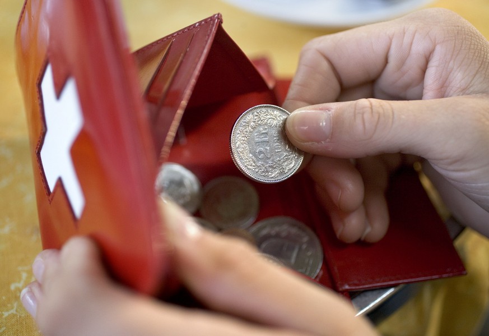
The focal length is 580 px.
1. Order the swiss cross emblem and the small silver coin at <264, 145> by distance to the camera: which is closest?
The swiss cross emblem
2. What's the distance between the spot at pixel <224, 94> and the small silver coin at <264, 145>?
3.1 centimeters
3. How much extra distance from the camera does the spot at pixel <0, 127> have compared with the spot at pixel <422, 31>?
5.0 centimeters
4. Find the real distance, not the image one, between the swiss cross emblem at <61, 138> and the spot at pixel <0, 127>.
12.2 centimeters
